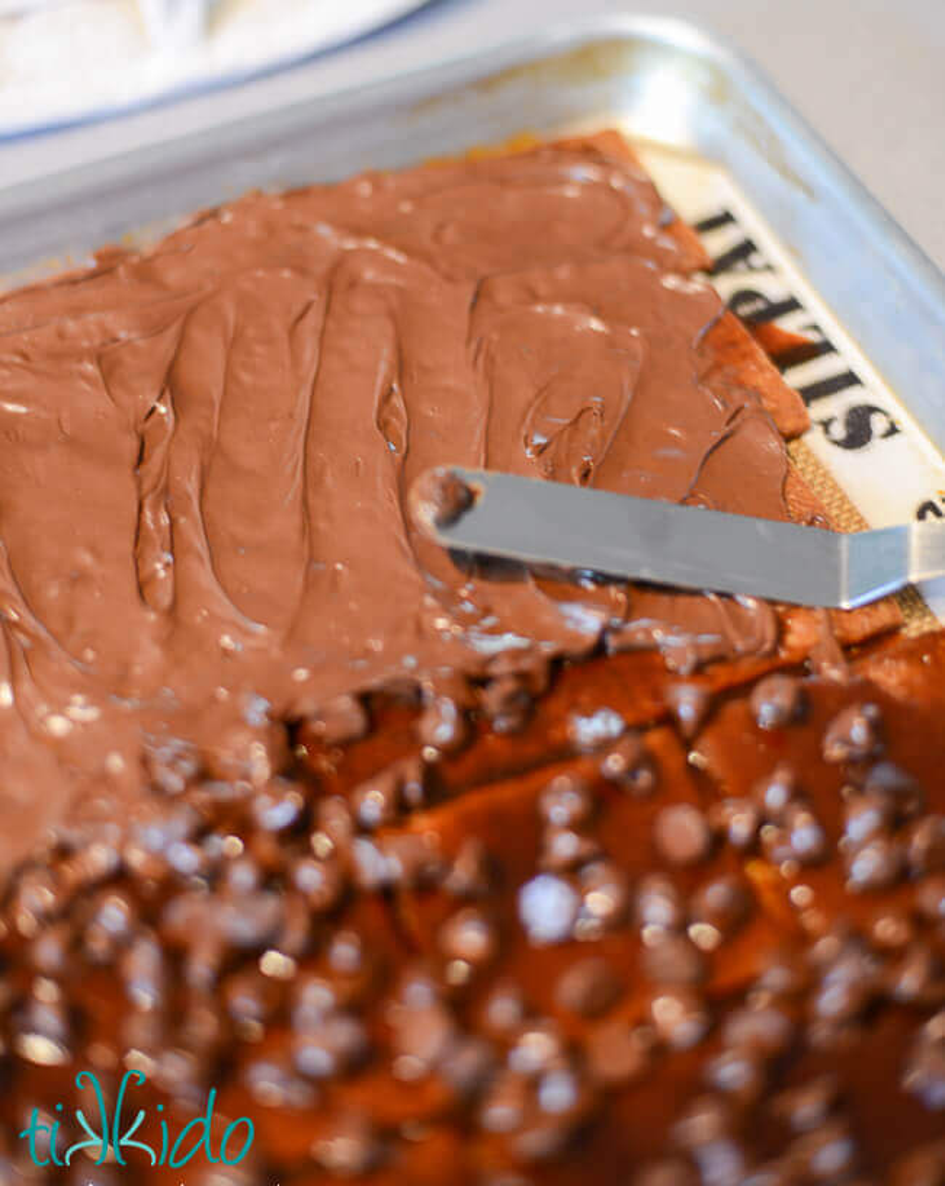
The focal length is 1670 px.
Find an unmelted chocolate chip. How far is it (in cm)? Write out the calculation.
Pixel: (330, 1047)
Opposite edges: (295, 1064), (365, 1029)
Span in the image = √((365 − 295)² + (1064 − 1029)²) = 78 px
Physical span ≈ 1.0 cm
Distance from the camera = focal length × physical span / span in the image = 1670 × 1.0 / 78 = 21.4 cm
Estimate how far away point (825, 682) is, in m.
0.244
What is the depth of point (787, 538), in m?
0.248
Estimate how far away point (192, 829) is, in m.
0.226
